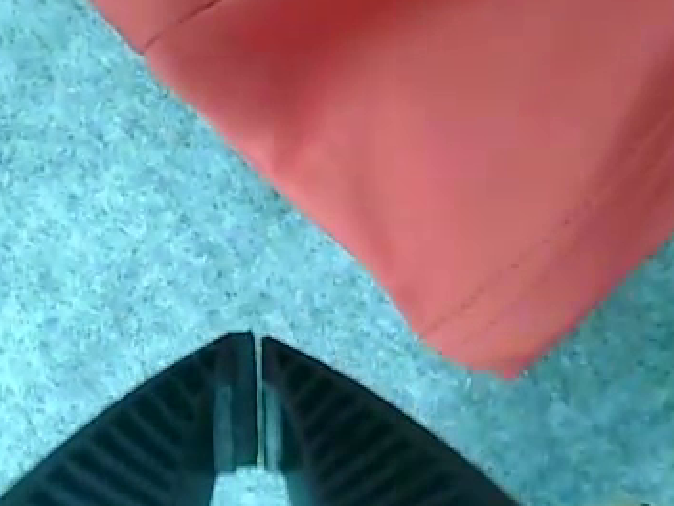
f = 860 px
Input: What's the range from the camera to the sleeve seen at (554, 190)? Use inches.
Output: From the viewpoint of this photo, the sleeve seen at (554, 190) is 6.6 inches away.
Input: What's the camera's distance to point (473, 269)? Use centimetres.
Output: The distance between the lens and point (473, 269) is 17.4 centimetres.
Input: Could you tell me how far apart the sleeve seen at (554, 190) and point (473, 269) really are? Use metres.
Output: The direct distance between the sleeve seen at (554, 190) and point (473, 269) works out to 0.022 metres.
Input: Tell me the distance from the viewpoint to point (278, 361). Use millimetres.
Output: The z-distance from the camera to point (278, 361) is 127 millimetres.
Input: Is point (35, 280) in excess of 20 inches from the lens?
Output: No
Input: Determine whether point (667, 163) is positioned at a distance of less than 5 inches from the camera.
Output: No
